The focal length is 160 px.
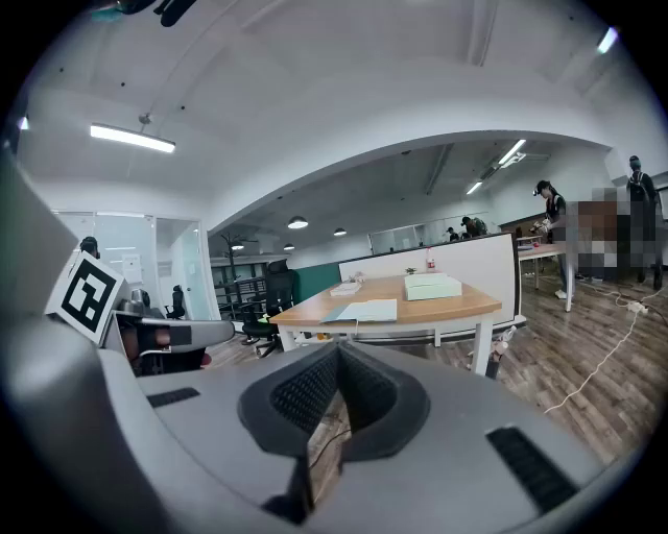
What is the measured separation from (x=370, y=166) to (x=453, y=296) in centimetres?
398.1

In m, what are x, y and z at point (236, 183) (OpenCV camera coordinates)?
(-1.785, -1.449, 2.314)

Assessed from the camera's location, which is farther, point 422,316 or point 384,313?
point 384,313

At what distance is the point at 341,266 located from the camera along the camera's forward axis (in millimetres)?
1623

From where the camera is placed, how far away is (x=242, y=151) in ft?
7.22

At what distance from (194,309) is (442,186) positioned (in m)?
8.01

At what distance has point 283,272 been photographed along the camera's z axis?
1.92 m

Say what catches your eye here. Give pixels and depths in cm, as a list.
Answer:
- notebook [363, 310]: 61.9 cm

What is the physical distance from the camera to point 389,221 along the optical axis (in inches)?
202.62

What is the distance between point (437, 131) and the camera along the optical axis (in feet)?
3.99

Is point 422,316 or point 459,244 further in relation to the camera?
point 459,244

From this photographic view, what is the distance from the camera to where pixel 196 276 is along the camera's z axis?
2.62m

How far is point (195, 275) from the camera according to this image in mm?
2639

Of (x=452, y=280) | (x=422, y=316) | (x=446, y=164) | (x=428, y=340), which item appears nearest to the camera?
(x=422, y=316)

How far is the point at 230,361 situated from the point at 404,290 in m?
2.23

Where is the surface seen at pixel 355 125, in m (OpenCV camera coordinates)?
(0.213, -1.690, 1.534)

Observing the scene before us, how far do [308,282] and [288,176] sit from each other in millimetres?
1420

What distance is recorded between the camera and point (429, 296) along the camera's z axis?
0.61 m
